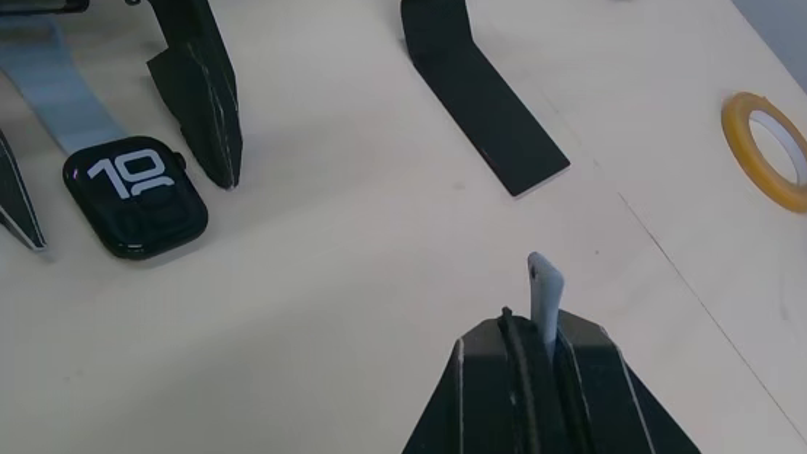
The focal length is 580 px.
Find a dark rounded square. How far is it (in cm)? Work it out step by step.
Location: (134, 192)
Edges: (87, 218), (184, 171)
Size in the image = sqrt((184 - 87)^2 + (218 - 171)^2) = 108 px
Real size ≈ 3.4 cm
Distance from the camera = focal length * real size / size in the image = 580 * 3.4 / 108 = 18.3 cm
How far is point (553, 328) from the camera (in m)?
0.08
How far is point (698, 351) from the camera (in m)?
0.32
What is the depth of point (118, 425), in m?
0.16
